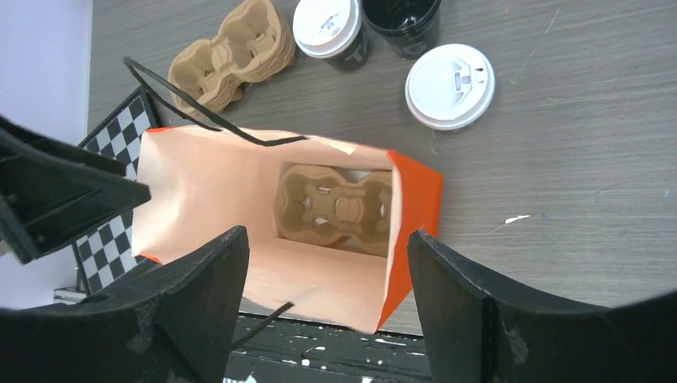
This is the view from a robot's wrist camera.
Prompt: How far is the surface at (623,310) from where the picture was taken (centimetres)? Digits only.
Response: 4.2

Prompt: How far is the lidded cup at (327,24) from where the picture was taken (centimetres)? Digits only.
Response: 40.9

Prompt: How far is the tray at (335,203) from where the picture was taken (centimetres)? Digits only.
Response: 45.8

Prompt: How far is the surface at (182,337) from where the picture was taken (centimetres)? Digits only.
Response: 8.5

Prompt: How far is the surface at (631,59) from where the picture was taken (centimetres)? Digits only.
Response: 37.6

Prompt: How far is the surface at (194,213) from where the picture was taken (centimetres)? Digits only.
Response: 31.4

